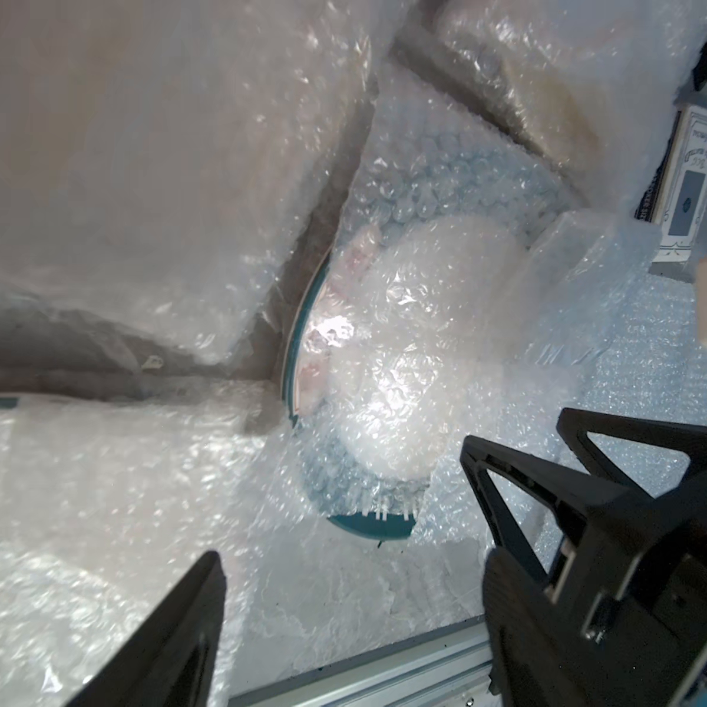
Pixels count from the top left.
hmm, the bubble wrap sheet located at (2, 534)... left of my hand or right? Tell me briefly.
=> left
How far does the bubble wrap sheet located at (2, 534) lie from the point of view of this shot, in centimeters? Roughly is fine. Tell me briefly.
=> I'd say 13 cm.
